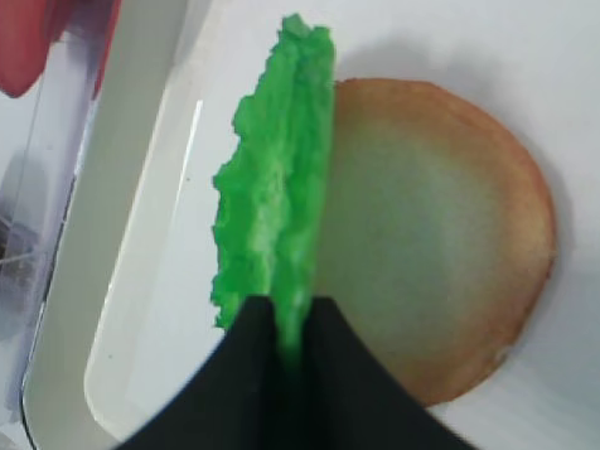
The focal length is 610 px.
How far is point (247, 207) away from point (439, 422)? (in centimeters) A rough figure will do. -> Around 8 cm, point to point.
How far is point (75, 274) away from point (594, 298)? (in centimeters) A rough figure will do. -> Around 18 cm, point to point.
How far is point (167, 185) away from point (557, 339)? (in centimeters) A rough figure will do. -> Around 15 cm, point to point.
